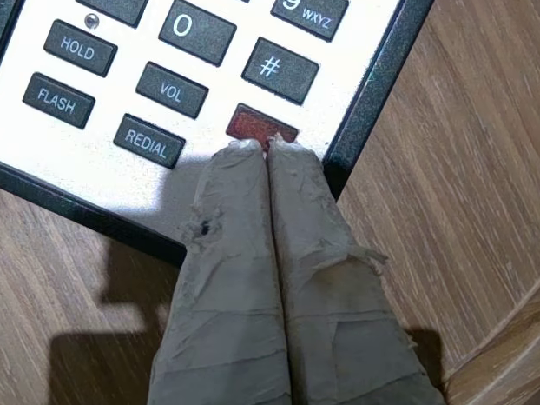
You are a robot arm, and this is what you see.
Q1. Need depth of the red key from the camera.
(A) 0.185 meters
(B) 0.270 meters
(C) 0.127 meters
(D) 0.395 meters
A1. C

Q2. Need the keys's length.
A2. 0.015 meters

